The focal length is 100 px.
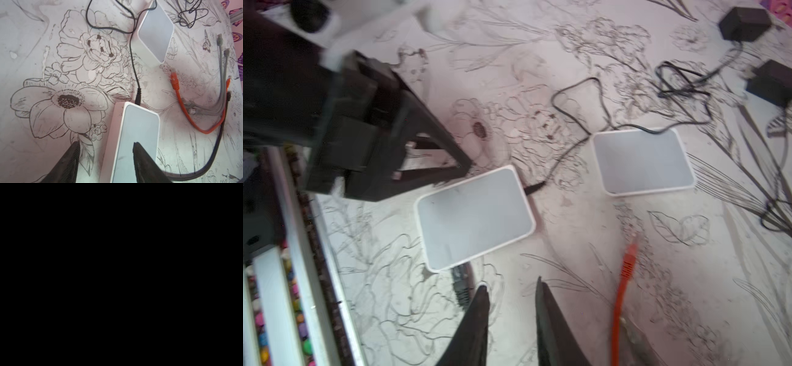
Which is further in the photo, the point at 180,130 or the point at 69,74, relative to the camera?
the point at 180,130

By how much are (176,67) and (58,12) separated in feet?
0.806

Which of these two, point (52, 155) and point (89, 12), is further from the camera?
point (89, 12)

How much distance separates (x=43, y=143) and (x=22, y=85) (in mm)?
56

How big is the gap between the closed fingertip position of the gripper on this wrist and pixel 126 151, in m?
0.038

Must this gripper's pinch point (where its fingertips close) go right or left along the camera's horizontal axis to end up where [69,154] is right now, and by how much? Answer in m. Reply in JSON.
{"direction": "left", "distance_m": 0.023}

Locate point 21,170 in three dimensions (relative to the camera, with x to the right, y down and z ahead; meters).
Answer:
(-0.088, 0.066, 0.079)

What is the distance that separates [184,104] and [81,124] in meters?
0.229

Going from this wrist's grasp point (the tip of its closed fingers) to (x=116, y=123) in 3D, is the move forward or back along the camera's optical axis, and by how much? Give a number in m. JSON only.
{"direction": "forward", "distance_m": 0.034}

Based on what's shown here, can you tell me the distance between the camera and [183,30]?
301 mm

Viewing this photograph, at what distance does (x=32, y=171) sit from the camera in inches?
3.30

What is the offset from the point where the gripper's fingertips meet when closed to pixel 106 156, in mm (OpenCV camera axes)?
(-4, 24, 31)

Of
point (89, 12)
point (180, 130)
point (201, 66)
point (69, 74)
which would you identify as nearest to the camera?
point (69, 74)

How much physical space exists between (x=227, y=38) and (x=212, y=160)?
549mm

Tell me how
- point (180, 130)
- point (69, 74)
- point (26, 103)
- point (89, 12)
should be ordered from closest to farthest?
1. point (26, 103)
2. point (69, 74)
3. point (89, 12)
4. point (180, 130)

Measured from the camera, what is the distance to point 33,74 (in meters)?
0.091

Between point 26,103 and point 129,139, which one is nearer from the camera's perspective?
point 26,103

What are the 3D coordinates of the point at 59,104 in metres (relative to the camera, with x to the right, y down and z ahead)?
(-0.068, 0.013, 0.102)

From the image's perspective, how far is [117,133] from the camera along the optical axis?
0.399ft

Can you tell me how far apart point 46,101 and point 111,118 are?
3.13 inches

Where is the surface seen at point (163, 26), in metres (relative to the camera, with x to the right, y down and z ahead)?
(0.075, -0.111, 0.200)

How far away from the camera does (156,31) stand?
0.610 feet

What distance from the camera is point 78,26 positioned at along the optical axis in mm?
124

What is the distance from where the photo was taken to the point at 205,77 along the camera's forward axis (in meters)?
0.346

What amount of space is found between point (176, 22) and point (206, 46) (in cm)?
17.2

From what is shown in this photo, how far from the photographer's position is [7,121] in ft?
0.250

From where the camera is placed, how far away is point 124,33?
0.561ft
